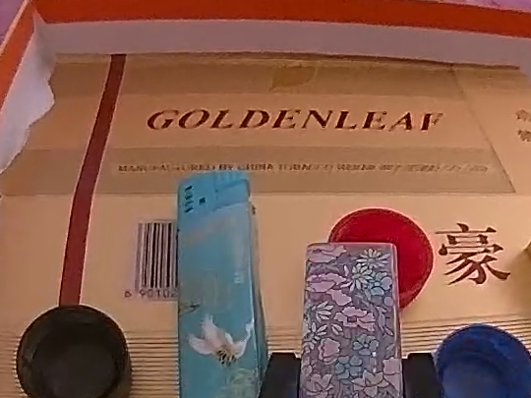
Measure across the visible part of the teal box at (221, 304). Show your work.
Real size ≈ 2.2 cm
Edges: (178, 305), (261, 304)
Size in the image = √((261 − 178)² + (305 − 304)²) = 83 px
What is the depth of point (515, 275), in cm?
19.2
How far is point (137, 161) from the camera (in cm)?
19.8
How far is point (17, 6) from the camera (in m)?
0.26
